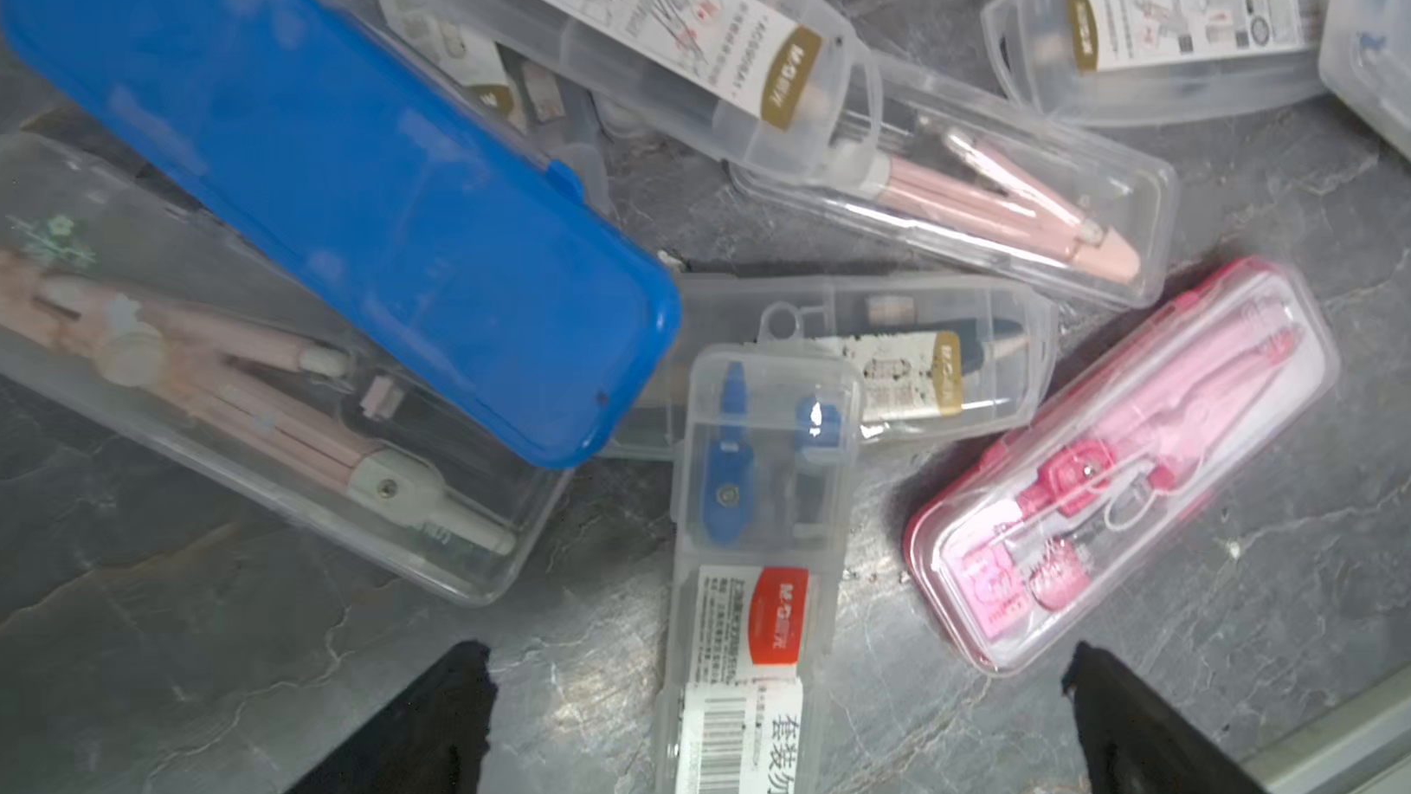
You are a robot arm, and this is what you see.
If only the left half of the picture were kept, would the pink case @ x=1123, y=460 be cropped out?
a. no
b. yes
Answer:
b
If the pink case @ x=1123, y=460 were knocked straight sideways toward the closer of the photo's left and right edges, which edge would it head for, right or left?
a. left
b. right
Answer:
b
